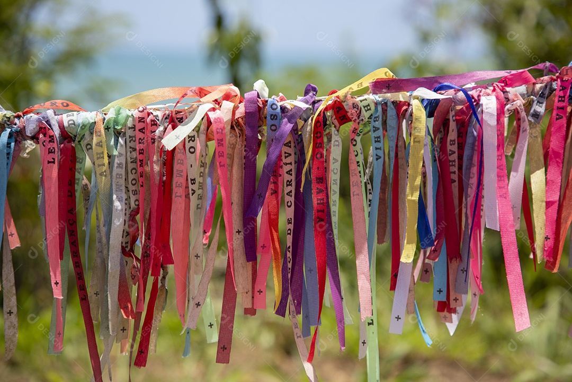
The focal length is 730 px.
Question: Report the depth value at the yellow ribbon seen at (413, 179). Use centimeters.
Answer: 56.7

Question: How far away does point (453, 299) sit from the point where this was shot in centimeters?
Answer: 60.8

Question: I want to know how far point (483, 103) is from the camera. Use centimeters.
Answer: 56.4

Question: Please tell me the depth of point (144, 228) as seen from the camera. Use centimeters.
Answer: 60.6

